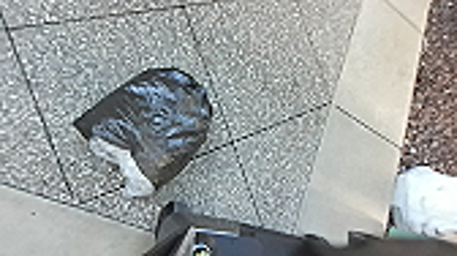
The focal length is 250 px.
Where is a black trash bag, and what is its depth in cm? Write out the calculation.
Pixel: (142, 126)
Edges: (110, 159), (202, 88)
Apparent span = sqrt((202 - 110)**2 + (159 - 88)**2) = 116 px
Actual span ~ 34.0 cm
Distance from the camera = focal length * actual span / apparent span = 250 * 34.0 / 116 = 73.3 cm
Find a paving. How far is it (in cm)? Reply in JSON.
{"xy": [278, 55], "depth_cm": 114.4}
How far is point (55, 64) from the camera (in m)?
0.790
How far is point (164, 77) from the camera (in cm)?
73.5
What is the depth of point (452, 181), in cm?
139.2
